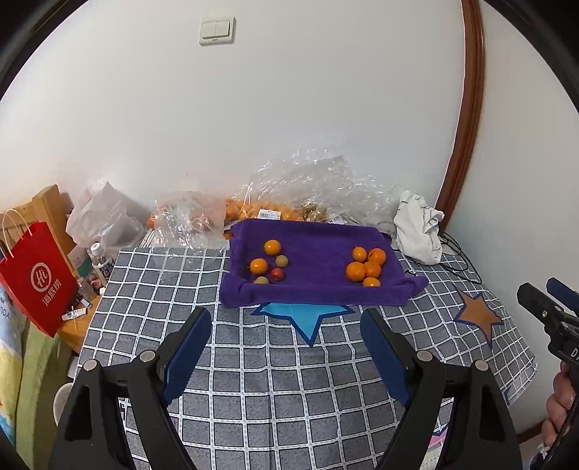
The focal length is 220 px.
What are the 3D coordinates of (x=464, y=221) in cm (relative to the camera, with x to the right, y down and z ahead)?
(63.2, -10.5, 59.5)

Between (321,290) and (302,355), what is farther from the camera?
(321,290)

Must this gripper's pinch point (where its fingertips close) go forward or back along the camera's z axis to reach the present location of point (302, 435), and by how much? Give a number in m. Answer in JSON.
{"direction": "forward", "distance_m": 0.077}

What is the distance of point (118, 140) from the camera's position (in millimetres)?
461

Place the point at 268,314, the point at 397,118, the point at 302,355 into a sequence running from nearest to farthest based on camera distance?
the point at 302,355 → the point at 268,314 → the point at 397,118

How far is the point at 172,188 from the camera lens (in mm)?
585

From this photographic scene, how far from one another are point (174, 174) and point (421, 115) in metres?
0.771

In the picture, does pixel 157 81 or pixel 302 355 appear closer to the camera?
pixel 302 355

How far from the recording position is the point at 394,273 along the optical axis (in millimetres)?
423

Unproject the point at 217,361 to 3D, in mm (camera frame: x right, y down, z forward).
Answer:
(-97, 157, 280)

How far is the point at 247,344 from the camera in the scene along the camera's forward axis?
0.308 metres

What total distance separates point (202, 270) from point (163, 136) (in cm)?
40.5

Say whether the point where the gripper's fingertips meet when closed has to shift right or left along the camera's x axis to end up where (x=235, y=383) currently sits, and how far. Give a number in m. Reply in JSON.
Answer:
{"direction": "left", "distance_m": 0.067}

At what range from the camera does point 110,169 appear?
1.664 ft

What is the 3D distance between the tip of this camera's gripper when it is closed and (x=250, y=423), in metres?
0.204

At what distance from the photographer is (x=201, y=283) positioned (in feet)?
1.288

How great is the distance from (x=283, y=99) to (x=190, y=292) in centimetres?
50.3

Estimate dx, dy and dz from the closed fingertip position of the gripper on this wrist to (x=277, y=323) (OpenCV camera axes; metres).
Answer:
(-0.013, 0.081, 0.216)

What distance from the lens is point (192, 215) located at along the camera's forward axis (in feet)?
1.544

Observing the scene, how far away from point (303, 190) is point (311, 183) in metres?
0.032

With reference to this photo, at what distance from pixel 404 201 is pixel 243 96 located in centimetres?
58.2

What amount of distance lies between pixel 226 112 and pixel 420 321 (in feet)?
2.144

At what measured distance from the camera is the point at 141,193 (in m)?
0.577

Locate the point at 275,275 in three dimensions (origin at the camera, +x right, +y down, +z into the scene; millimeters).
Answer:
(-18, 44, 404)

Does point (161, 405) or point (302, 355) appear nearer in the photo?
point (161, 405)

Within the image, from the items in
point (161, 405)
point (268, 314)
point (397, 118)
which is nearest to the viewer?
point (161, 405)

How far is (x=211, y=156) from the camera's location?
1.797ft
